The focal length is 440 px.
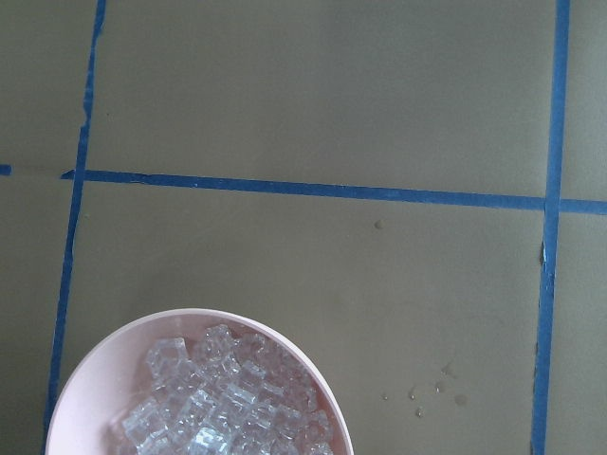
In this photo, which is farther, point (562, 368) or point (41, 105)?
point (41, 105)

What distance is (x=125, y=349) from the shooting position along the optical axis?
1.017ft

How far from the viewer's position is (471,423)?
0.337m

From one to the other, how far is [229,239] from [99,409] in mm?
160

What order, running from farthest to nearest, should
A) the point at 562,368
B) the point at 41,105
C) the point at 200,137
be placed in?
the point at 41,105 > the point at 200,137 > the point at 562,368

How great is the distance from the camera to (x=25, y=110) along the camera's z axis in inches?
16.39

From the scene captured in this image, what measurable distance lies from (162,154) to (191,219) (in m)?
0.064

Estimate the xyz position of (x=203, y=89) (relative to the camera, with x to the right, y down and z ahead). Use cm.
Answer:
(-9.0, -12.1, 39.0)

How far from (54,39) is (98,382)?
0.322 meters

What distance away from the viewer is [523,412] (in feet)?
1.090

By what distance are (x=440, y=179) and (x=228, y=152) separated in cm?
18.1

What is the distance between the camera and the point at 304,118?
0.374m

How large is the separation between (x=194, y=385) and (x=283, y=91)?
0.249 metres

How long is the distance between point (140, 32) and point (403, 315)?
1.126 feet

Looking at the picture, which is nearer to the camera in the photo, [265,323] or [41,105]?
[265,323]

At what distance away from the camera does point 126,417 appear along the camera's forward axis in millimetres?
335

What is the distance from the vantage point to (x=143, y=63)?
15.76 inches

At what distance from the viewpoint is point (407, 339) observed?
13.73 inches

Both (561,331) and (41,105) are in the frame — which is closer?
(561,331)

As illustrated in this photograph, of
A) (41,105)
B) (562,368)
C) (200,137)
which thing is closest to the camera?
(562,368)

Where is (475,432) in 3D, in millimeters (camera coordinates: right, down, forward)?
(131, 159, 336)

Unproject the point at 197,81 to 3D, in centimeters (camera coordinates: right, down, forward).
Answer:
(-9.5, -12.9, 39.1)

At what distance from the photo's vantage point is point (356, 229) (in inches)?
14.22
